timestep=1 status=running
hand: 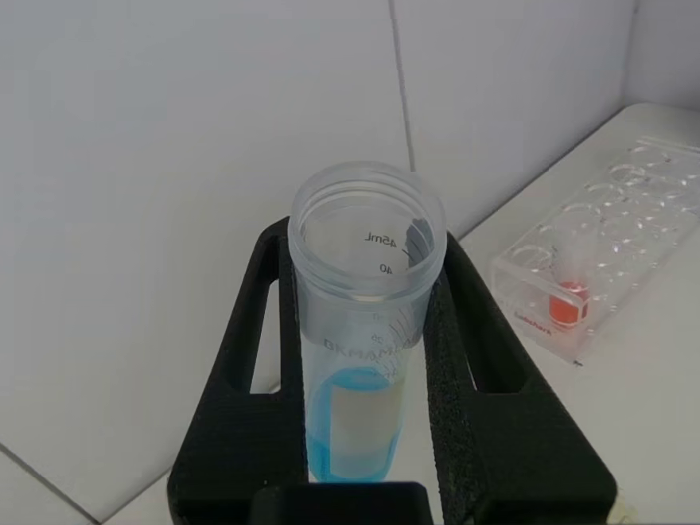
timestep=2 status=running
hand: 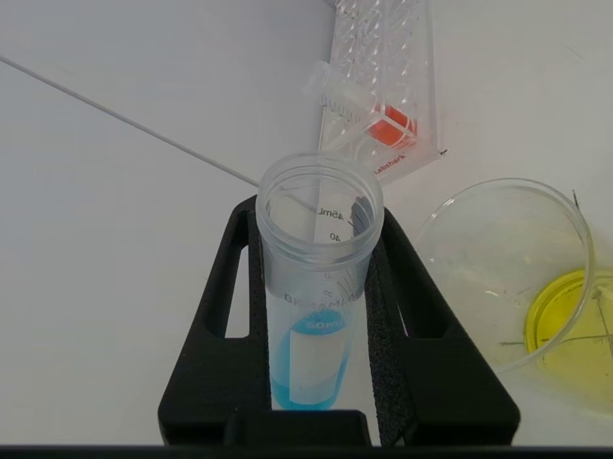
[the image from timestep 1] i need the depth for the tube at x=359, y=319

10.7 centimeters

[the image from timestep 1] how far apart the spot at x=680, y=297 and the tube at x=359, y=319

44.7 centimeters

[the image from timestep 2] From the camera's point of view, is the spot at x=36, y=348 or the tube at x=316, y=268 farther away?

the spot at x=36, y=348

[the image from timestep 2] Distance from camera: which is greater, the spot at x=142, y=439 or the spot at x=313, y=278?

the spot at x=142, y=439

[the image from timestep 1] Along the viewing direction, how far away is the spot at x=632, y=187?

47.1 centimeters

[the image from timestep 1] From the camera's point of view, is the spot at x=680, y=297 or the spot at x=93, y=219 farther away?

the spot at x=680, y=297

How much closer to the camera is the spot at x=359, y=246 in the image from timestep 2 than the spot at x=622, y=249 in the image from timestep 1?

32.5 centimeters

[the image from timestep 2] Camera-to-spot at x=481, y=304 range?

25.6 centimeters

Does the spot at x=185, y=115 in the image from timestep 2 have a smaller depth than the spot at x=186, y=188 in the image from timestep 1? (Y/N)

N

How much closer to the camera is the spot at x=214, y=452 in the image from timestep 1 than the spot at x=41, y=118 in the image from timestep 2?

25.3 centimeters

